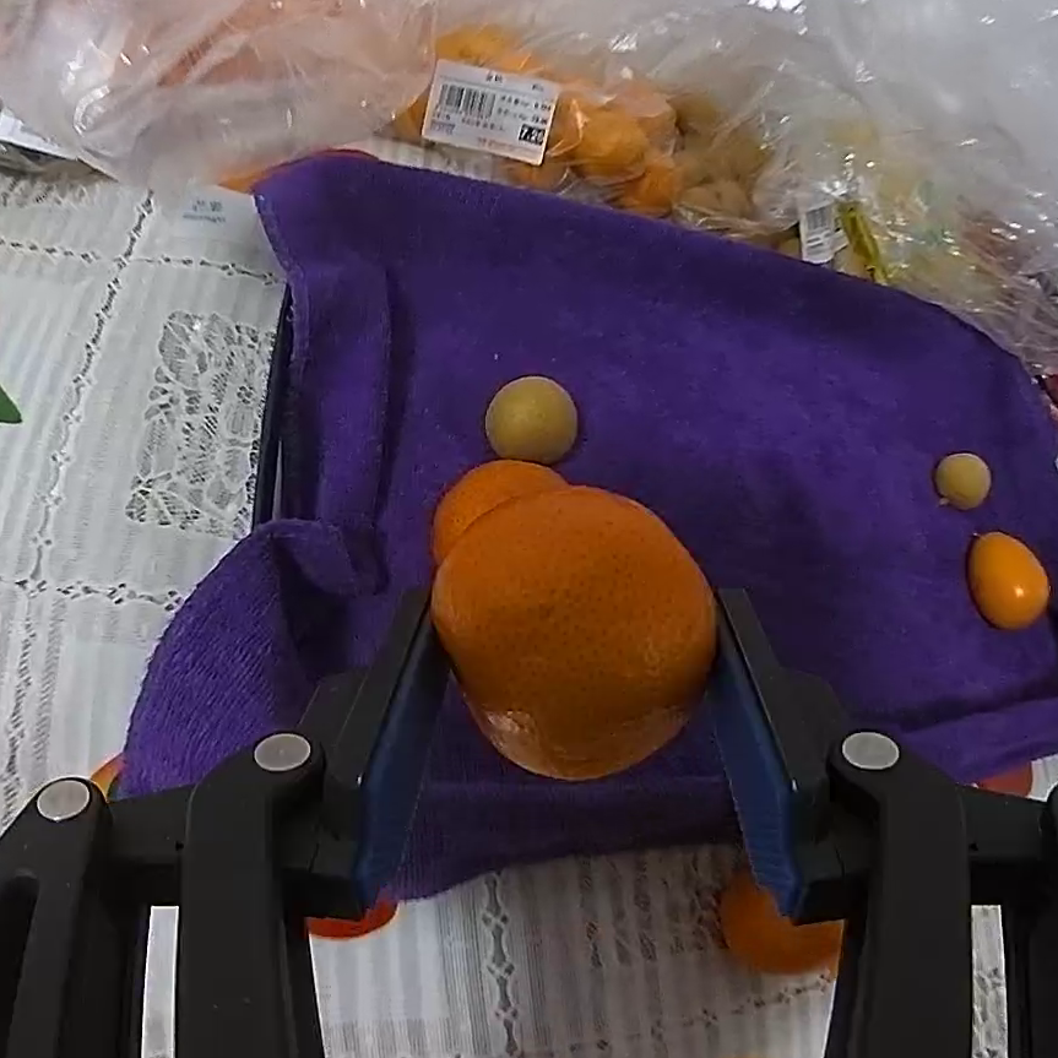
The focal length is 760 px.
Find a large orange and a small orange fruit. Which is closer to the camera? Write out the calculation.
Large orange: at (575, 614), depth ≈ 9.9 cm
Small orange fruit: at (759, 936), depth ≈ 14.9 cm
Compare the depths: 9.9 < 14.9
Answer: large orange
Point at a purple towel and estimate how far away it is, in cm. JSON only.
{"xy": [780, 403], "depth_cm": 29.8}
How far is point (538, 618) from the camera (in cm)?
9.9
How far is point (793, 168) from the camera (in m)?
0.309
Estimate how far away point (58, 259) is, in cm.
21.5
